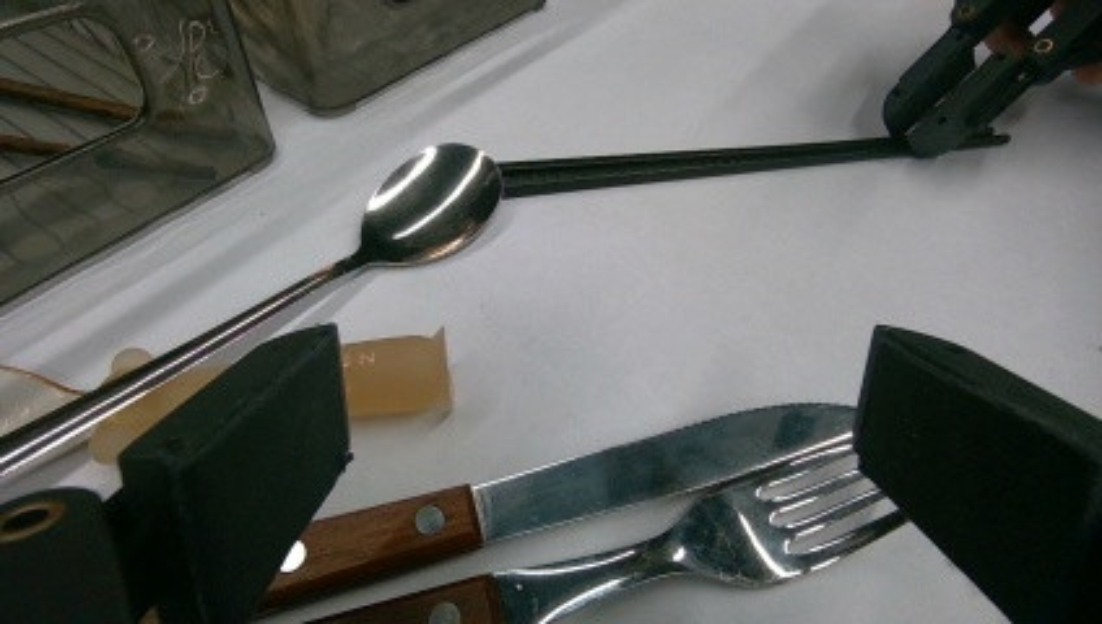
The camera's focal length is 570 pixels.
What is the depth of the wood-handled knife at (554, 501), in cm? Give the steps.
Physical size ~ 1.3 cm
Edge pixels: (545, 467), (560, 522)
Size in the image = sqrt((560 - 545)**2 + (522 - 467)**2) = 57 px
Depth = focal length * physical size / size in the image = 570 * 1.3 / 57 = 13.0 cm
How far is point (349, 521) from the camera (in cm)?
11.6
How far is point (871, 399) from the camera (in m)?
0.082
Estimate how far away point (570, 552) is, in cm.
12.1
